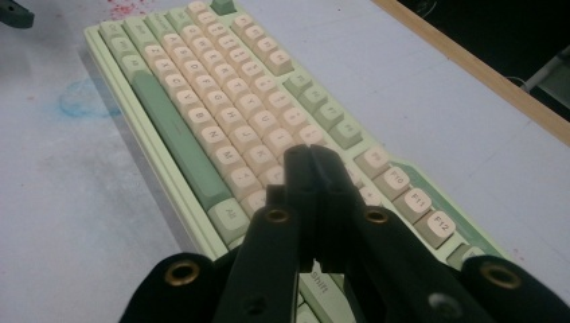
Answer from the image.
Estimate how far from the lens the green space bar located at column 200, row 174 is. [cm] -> 17.4 cm
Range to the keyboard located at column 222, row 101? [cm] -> 20.9 cm
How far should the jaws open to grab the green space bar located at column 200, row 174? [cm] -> 1.5 cm
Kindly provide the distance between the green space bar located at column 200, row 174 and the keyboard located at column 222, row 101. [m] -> 0.061 m
